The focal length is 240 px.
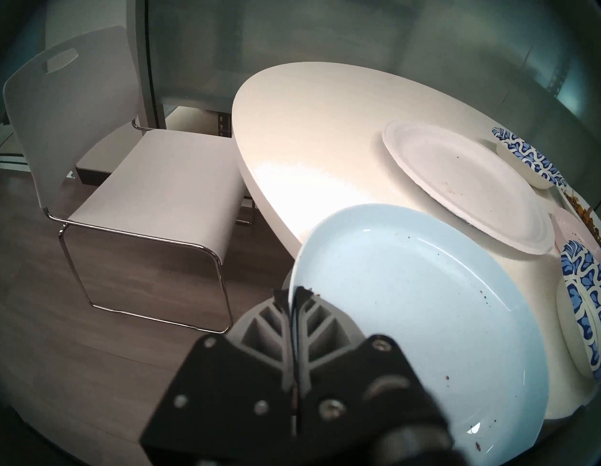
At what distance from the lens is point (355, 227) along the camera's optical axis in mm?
180

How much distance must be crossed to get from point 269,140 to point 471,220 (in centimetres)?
21.3

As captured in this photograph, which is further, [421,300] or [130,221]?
[130,221]

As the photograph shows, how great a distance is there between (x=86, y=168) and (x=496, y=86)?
1874 mm

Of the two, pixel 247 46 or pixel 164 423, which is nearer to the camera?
pixel 164 423

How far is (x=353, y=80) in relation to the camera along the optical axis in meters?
0.493

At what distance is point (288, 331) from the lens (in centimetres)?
9.2

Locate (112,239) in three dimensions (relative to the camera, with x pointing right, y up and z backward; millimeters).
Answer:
(-827, -30, -922)

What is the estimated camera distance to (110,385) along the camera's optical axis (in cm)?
59.7

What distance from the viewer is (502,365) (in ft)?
0.420

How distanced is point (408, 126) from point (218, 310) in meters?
0.823

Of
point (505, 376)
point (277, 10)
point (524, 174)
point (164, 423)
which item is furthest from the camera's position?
point (277, 10)

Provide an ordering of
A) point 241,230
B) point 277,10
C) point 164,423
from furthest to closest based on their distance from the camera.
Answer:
point 241,230 → point 277,10 → point 164,423

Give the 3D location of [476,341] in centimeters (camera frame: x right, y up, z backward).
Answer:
(12.2, -7.5, -14.4)

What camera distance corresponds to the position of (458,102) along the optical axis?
0.652 metres

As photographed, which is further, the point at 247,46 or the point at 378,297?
the point at 247,46

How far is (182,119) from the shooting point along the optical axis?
964 mm

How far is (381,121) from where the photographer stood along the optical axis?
357 millimetres

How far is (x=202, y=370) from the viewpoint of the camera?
6.4 cm

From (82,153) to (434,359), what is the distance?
31.87 inches

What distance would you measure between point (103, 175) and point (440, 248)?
1.429 m

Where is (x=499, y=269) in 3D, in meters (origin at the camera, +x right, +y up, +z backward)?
(0.159, -0.029, -0.166)

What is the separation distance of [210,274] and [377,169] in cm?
84.0
